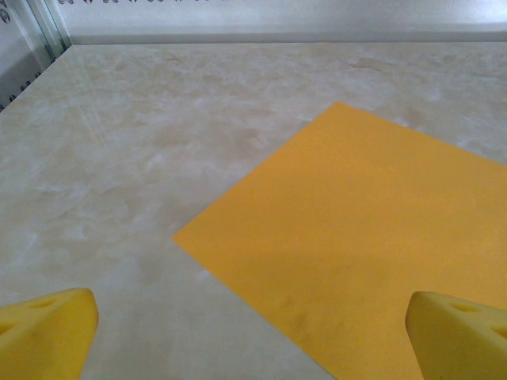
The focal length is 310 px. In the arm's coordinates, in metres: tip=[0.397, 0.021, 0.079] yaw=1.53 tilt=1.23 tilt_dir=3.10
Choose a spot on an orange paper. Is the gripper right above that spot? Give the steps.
Orange paper: pixel (367, 213)
Spot straight below the gripper: (251, 370)
Error right in the image ≈ 0.074 m
Error up in the image ≈ 0.089 m
Image right, in the arm's axes = (cos(yaw), sin(yaw)) = (cos(1.53), sin(1.53)) = (0.041, 0.999)
Image up, in the arm's axes = (-sin(yaw), cos(yaw)) = (-0.999, 0.041)
Move = error right × image right + error up × image up = 0.074 × (0.041, 0.999) + 0.089 × (-0.999, 0.041) = (-0.086, 0.078) m
Target = tip + move = (0.397, 0.021) + (-0.086, 0.078) = (0.311, 0.099) m
Distance to move = √((-0.086)² + 0.078²) = 0.116 m
Lined up (within 0.02 m)? 0.116 ≥ 0.02, so no
